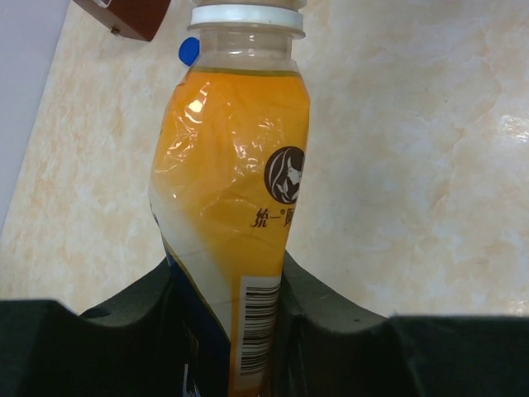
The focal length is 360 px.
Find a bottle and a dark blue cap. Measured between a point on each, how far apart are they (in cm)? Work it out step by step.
Bottle: pixel (226, 173), depth: about 8.0 cm
Dark blue cap: pixel (190, 45), depth: about 39.2 cm
Difference in the image plane: about 16.9 cm
Depth difference = 39.2 - 8.0 = 31.2 cm
Straight-line distance = sqrt(difference in the image plane^2 + depth difference^2) = sqrt(16.9^2 + 31.2^2) = 35.5 cm
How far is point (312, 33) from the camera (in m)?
0.316
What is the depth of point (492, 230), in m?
0.217
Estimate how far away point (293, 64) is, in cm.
9.0
